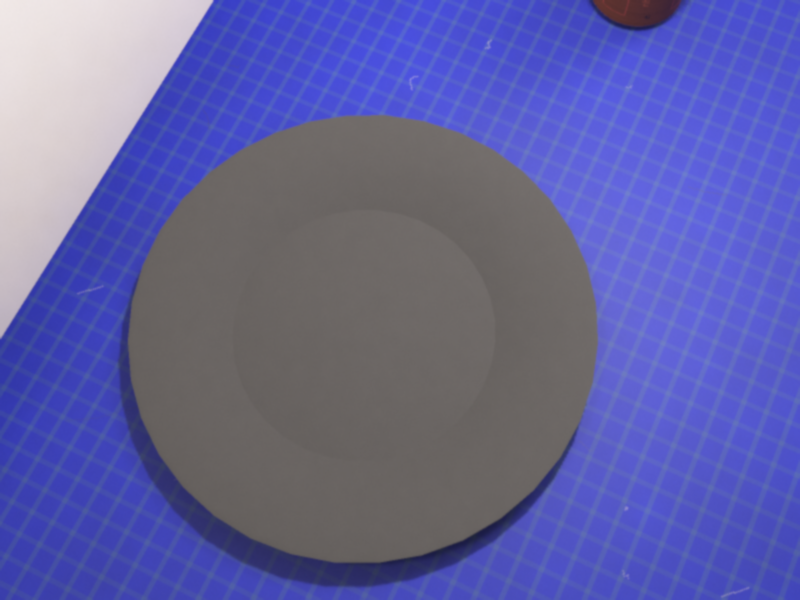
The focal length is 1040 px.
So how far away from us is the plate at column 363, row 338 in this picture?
52.5 centimeters.
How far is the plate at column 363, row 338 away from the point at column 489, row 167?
11.2 centimeters.
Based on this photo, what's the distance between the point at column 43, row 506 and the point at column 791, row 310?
38.6 centimeters.
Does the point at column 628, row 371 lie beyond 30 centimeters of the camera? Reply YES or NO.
YES.
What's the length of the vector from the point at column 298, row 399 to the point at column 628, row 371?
16.6 centimeters.
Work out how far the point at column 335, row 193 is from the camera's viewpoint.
54.9 centimeters.
